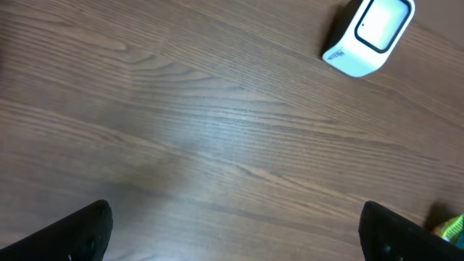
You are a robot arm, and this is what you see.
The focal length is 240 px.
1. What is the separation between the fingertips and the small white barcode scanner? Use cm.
40.3 centimetres
